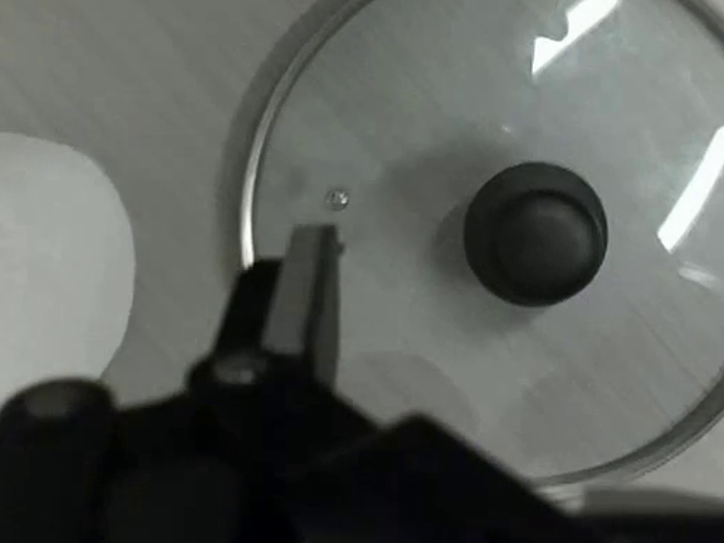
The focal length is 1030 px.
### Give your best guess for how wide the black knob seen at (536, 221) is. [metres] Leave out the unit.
0.057

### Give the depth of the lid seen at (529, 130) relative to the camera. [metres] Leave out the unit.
0.453

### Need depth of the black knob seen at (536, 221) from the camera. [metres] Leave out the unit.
0.401

